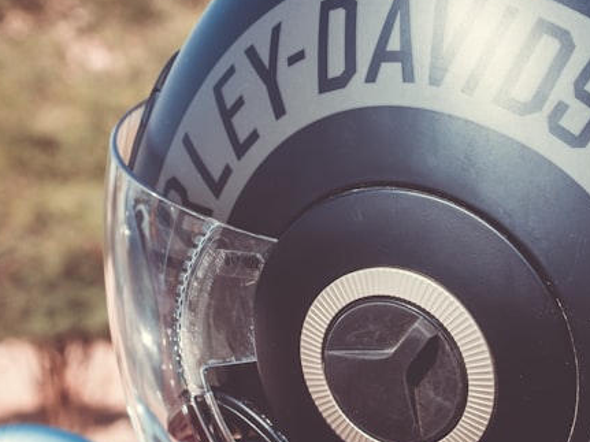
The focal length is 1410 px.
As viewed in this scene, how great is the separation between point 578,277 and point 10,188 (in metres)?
12.5

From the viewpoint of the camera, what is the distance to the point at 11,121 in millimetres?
13626

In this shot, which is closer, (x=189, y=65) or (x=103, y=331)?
(x=189, y=65)

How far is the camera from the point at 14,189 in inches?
534

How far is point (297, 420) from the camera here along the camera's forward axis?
5.20 feet

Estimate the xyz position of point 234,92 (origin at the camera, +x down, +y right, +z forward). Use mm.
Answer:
(-150, -70, 1642)

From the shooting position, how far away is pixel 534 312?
144 cm

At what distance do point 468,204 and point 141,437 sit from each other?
0.59 meters

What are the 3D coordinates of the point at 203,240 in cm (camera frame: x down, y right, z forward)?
(2, -11, 166)

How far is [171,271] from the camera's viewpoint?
1705mm

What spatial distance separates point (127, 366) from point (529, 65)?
0.66 meters

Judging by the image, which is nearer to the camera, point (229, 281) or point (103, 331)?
point (229, 281)

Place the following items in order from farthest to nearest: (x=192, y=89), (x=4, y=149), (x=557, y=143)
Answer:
1. (x=4, y=149)
2. (x=192, y=89)
3. (x=557, y=143)

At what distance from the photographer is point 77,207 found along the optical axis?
41.5ft

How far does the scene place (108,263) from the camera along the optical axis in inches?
73.8

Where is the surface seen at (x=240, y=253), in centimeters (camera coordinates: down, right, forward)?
(4, -6, 164)

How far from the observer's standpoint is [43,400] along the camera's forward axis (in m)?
19.5

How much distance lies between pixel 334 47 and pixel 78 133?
38.4 ft

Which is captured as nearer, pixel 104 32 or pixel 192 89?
pixel 192 89

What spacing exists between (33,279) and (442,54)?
1317 cm

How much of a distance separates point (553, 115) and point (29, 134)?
12540 millimetres

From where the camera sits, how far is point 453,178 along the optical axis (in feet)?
4.82

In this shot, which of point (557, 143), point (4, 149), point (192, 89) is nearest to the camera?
point (557, 143)
